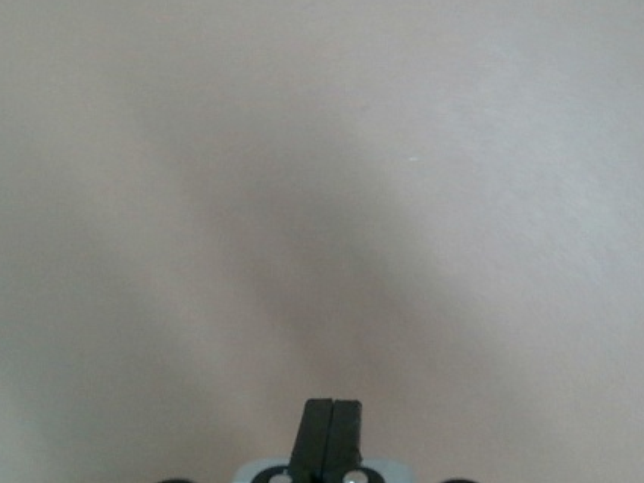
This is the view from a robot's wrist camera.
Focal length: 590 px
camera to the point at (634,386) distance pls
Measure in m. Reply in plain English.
Seen from the camera, the point at (634,386) lies at a depth of 0.318 m.
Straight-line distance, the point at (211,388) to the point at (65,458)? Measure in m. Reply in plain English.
From the point at (211,388) to the point at (65,458) it is 0.112 m.
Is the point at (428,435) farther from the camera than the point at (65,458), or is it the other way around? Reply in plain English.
Between the point at (428,435) and the point at (65,458), the greater distance from the camera belongs to the point at (65,458).
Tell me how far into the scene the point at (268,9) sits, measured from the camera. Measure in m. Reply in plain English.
The point at (268,9) is at a depth of 0.342 m.
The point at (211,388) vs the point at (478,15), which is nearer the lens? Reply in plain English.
Checking the point at (211,388) against the point at (478,15), the one with less depth is the point at (478,15).
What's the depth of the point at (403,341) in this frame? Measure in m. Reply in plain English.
The point at (403,341) is at a depth of 0.344 m.
